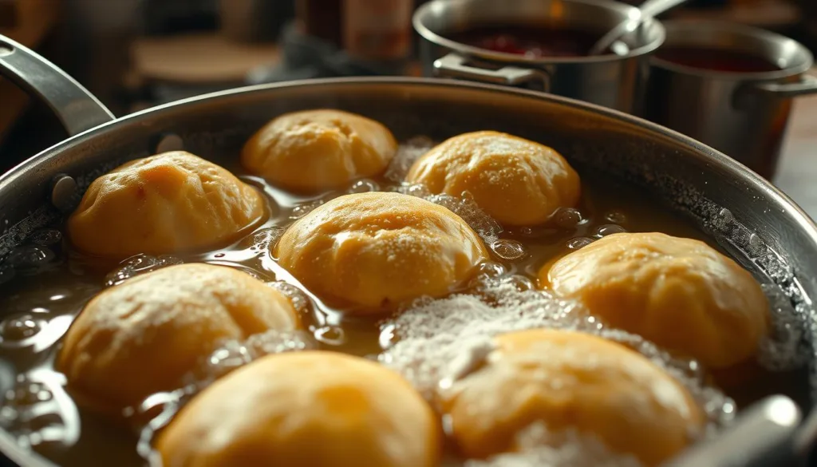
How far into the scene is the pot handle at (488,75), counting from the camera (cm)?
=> 77.9 cm.
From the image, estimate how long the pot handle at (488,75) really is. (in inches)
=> 3.1 in.
